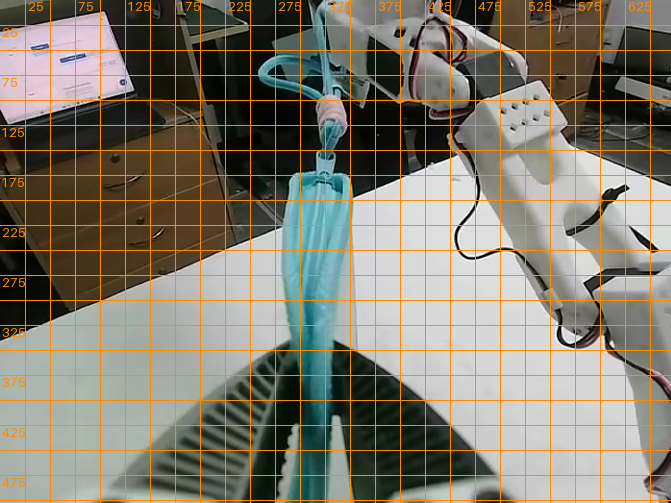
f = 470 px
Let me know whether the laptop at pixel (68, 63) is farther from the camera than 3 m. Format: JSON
{"value": false}
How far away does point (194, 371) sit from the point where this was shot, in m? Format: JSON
{"value_m": 0.58}
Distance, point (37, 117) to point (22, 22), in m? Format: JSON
{"value_m": 0.28}
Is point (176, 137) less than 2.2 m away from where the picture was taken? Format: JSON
{"value": true}
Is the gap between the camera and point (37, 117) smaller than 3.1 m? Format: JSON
{"value": true}
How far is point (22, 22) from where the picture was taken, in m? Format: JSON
{"value_m": 1.38}
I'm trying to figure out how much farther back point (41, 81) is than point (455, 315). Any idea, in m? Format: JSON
{"value_m": 0.85}
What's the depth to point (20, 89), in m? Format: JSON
{"value_m": 1.44}
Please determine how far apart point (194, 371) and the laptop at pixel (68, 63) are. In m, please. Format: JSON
{"value_m": 1.33}
